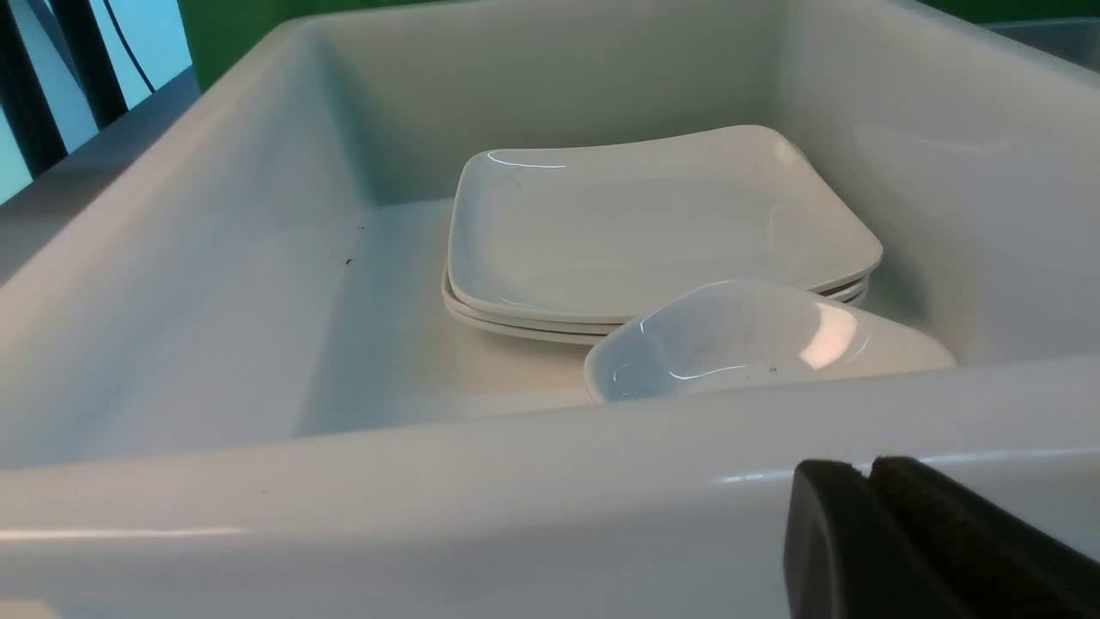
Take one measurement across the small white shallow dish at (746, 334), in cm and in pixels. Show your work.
Real span ≈ 11.5 cm
Opposite edges: (593, 348), (888, 319)
Span in the image = √((888 − 593)² + (348 − 319)²) = 296 px
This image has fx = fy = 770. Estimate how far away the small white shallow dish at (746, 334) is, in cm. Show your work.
Distance = focal length × real span ÷ span in the image = 770 × 11.5 ÷ 296 = 29.9 cm
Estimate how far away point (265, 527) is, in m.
0.154
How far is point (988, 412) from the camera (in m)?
0.165
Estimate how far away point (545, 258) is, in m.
0.443
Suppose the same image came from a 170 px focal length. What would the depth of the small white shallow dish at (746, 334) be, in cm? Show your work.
Distance = focal length × real span ÷ span in the image = 170 × 11.5 ÷ 296 = 6.6 cm
